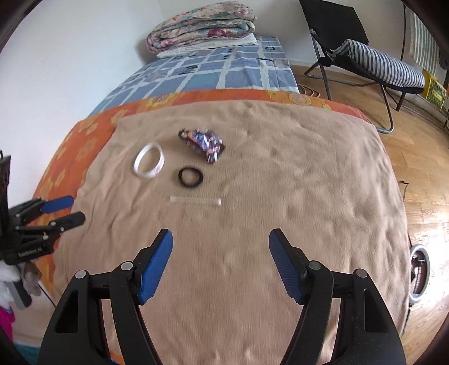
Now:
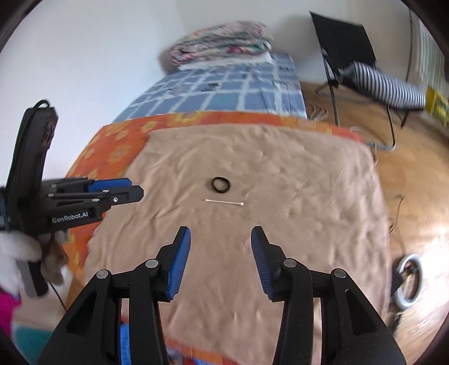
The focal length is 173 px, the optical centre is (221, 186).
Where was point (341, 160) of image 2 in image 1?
[348, 138]
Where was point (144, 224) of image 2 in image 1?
[102, 232]
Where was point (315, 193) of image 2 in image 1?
[321, 182]
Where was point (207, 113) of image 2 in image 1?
[181, 93]
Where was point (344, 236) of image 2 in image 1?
[362, 239]
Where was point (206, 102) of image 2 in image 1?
[182, 84]
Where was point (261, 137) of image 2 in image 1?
[245, 114]
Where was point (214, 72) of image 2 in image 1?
[194, 56]
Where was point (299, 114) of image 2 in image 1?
[290, 89]
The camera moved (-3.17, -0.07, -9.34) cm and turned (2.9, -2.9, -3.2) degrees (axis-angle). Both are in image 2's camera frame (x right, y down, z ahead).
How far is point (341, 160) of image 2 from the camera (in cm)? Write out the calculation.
In image 1: (348, 138)
Lens distortion: too large to triangulate
Depth by eye ≈ 33.9 cm
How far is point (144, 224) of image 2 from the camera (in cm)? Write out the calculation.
In image 1: (102, 232)
Lens distortion: too large to triangulate
Depth by eye ≈ 33.1 cm
